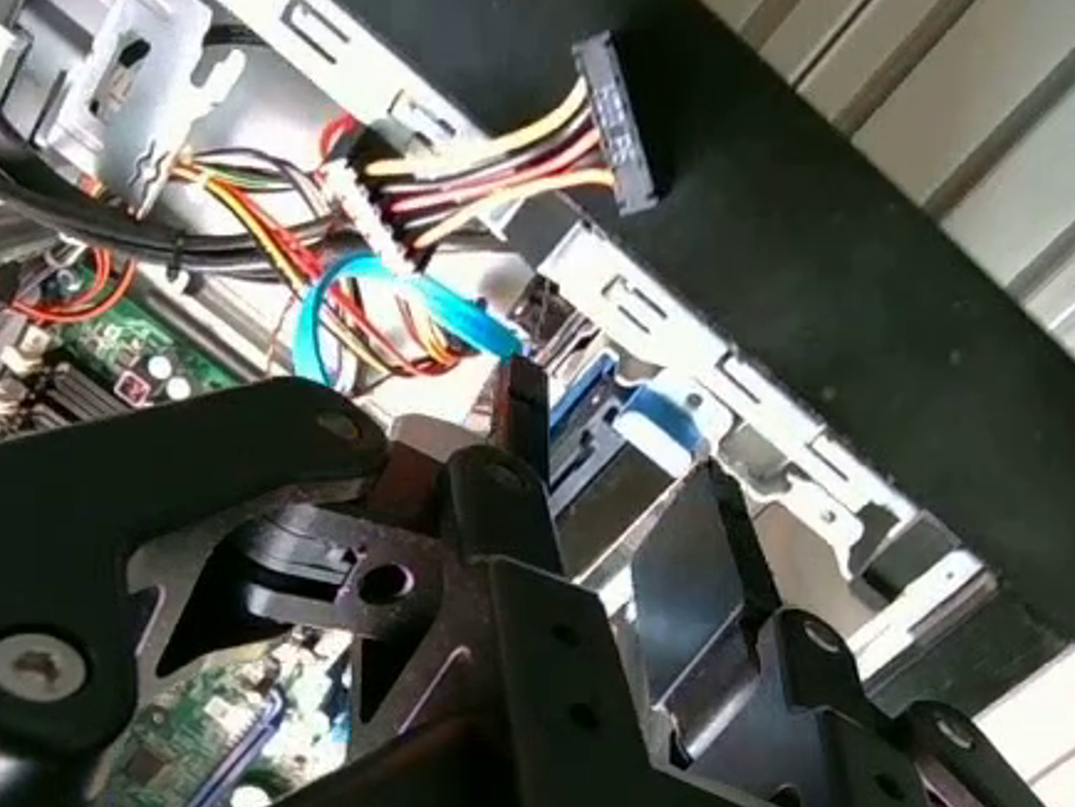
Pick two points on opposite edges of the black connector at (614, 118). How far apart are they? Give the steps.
Actual span ≈ 2.4 cm
Edges: (590, 37), (641, 208)
Span in the image = sqrt((641 - 590)^2 + (208 - 37)^2) = 178 px
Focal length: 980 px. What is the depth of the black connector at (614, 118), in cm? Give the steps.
Distance from the camera = focal length * actual span / span in the image = 980 * 2.4 / 178 = 13.2 cm
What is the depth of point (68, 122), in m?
0.276
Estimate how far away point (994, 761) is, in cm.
11.8
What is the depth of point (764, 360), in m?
0.168
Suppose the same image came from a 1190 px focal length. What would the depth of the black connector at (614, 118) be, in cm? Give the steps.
Distance from the camera = focal length * actual span / span in the image = 1190 * 2.4 / 178 = 16.0 cm
